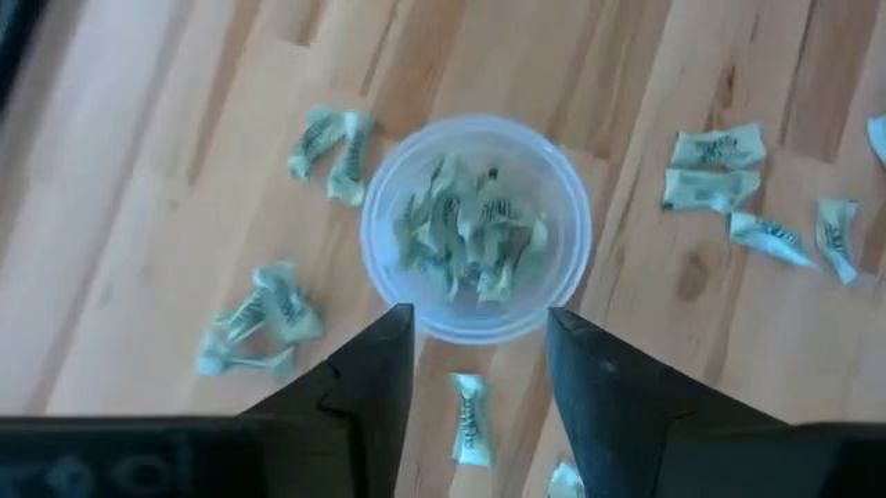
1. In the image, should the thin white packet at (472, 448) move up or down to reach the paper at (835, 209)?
up
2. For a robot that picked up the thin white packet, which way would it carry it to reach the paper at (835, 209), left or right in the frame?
right
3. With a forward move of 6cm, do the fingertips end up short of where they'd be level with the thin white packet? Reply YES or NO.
YES
